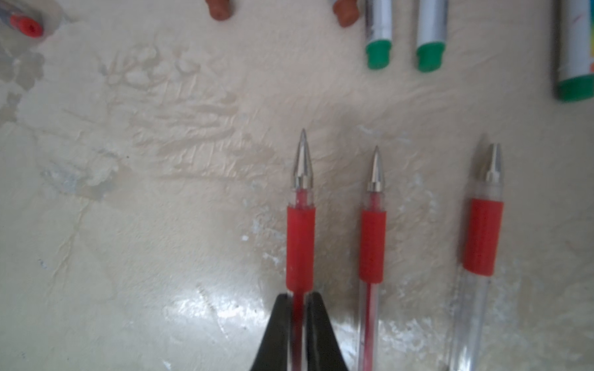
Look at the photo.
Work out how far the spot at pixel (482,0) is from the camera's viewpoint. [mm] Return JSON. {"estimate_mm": 95}
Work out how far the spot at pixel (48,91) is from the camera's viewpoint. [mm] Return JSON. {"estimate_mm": 118}
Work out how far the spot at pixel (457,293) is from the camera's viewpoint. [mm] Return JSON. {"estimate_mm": 104}
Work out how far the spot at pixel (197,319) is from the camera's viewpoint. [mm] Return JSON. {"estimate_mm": 117}
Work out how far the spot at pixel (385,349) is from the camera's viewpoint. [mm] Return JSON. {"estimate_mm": 108}
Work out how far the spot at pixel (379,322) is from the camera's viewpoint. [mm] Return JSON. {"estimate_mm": 108}
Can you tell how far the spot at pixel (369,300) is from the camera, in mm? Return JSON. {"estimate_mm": 104}
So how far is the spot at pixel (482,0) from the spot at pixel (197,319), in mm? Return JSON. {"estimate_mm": 194}
